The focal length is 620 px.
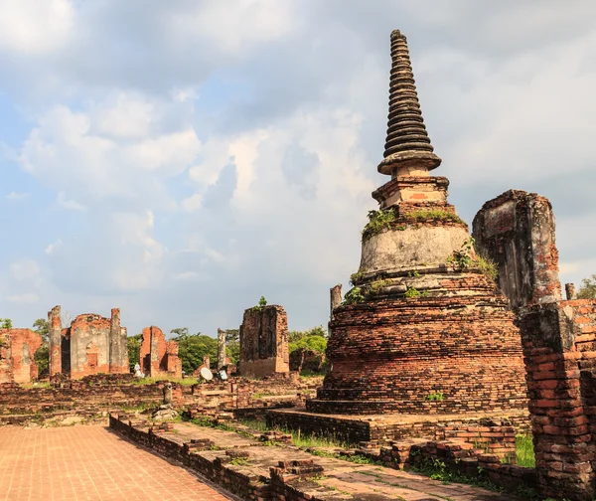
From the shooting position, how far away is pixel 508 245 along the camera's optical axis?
21.0 metres

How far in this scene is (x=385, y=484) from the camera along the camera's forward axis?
6.16 m

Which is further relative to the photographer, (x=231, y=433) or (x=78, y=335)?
(x=78, y=335)

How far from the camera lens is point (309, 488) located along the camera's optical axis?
5590 millimetres

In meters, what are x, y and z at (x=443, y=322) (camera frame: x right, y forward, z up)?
(2.66, 11.24, -1.31)

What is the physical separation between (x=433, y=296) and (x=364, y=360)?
5.82 ft

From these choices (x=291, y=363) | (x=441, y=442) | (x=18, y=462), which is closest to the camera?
(x=441, y=442)

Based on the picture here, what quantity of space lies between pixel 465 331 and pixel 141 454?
6180mm

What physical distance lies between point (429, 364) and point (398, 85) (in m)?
7.19

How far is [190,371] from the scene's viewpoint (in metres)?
51.3

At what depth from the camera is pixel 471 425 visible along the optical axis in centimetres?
898

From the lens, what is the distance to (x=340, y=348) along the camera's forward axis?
12.0 meters

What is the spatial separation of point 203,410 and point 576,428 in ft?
35.3

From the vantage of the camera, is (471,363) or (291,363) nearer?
(471,363)

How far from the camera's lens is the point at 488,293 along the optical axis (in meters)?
11.9

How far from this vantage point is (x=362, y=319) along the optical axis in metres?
11.8

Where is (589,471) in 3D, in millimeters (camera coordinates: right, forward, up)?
(2315, 4891, -1755)

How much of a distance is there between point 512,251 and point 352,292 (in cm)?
998

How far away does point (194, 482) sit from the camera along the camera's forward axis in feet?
26.0

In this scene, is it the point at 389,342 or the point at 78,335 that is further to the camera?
the point at 78,335

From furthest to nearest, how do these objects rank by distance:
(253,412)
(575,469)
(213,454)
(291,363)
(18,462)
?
(291,363), (253,412), (18,462), (213,454), (575,469)

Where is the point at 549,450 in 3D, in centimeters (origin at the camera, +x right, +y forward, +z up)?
(210, 513, -167)

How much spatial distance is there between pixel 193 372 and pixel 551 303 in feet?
153
